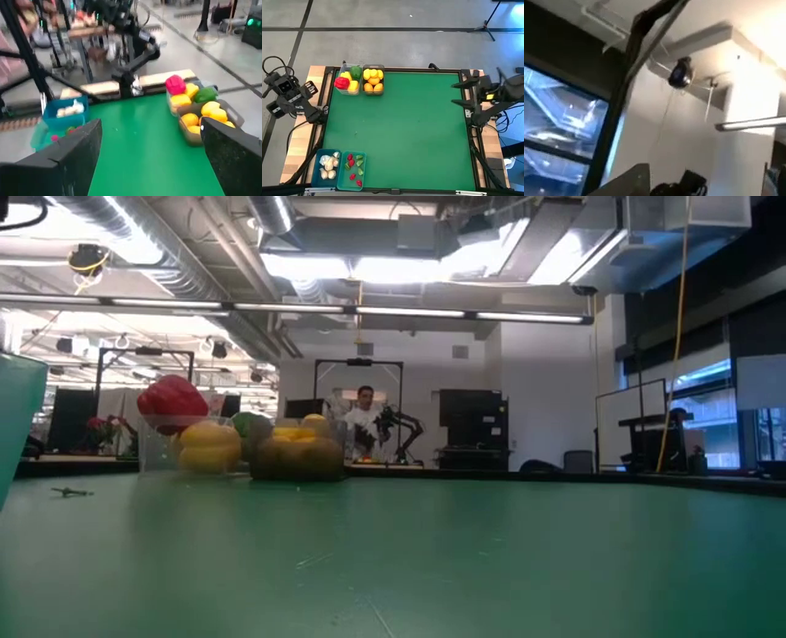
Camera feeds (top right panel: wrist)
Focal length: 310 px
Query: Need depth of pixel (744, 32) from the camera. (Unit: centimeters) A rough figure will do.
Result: About 289 centimeters
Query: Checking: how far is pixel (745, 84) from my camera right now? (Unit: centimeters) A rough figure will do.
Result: About 342 centimeters
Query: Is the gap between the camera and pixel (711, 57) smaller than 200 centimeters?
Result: No
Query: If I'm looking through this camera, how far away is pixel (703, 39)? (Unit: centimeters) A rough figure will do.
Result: About 312 centimeters
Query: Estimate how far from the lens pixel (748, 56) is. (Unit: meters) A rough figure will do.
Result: About 3.00 meters
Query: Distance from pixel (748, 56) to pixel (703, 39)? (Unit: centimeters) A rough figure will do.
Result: About 48 centimeters
